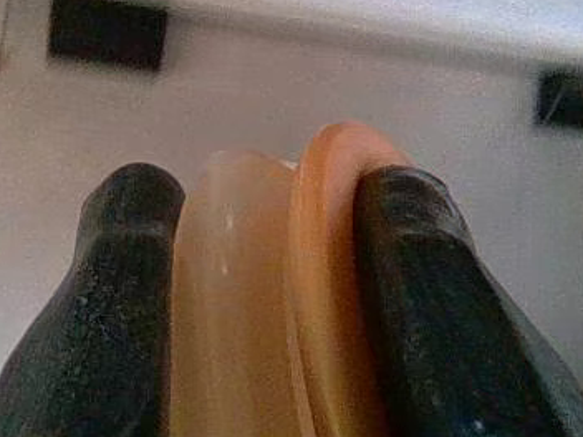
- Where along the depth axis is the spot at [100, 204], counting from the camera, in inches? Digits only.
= 3.5
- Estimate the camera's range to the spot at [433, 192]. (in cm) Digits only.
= 8.7
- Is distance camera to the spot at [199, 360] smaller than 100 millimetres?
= Yes
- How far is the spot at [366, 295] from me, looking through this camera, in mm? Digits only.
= 77
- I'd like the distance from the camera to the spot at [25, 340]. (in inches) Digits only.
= 2.6
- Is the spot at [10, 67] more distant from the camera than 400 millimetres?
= Yes
